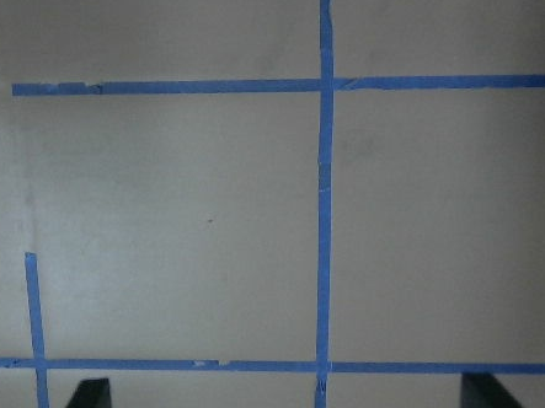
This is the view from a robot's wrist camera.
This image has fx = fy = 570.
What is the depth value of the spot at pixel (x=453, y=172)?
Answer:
Roughly 460 millimeters.
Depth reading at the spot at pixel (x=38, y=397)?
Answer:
Roughly 506 millimeters.
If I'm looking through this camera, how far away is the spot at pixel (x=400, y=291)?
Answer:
Roughly 483 millimeters.
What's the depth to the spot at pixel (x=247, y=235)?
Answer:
Roughly 471 millimeters.
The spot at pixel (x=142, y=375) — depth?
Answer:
Roughly 500 millimeters.
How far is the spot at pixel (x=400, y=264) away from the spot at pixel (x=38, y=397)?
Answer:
Roughly 337 millimeters.
